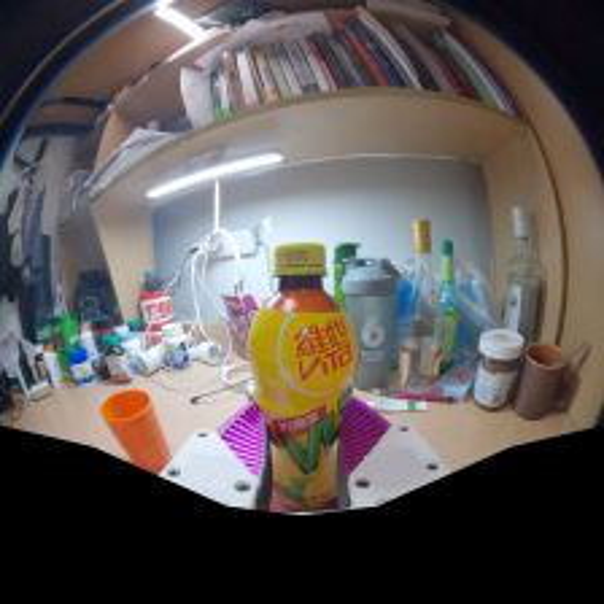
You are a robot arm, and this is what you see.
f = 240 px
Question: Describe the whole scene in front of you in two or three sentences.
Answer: I am looking at a cluttered wooden desk, with a yellow-labelled drink bottle held between the purple fingers of my gripper. Behind it are glass bottles, a grey shaker, cups, jars, small medicine-style bottles and a tangle of white cables. Above the desk, a lit lamp is mounted beneath a shelf full of books.

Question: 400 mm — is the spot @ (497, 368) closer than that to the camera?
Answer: Yes

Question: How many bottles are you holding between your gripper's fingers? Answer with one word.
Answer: One

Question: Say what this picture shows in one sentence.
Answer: It shows a wide-angle view of a gripper with a yellow-capped drink bottle at a messy desk beneath a bookshelf.

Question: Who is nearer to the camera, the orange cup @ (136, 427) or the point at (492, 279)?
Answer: The orange cup @ (136, 427)

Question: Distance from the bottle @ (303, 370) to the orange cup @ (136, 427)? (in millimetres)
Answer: About 219 mm

